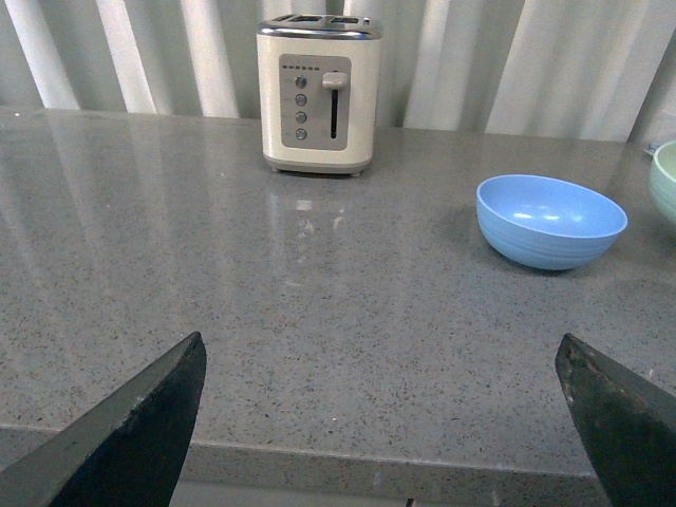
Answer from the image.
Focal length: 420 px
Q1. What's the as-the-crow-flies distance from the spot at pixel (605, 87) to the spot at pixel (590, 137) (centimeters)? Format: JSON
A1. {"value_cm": 9.0}

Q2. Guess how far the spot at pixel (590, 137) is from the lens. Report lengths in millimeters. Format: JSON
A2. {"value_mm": 789}

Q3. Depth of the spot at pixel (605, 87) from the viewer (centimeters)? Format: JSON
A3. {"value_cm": 74.3}

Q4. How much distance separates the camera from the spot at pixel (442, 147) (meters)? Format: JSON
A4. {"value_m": 0.720}

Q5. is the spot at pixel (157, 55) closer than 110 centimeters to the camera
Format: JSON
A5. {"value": true}

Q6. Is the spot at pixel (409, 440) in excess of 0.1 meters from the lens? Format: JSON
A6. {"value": true}

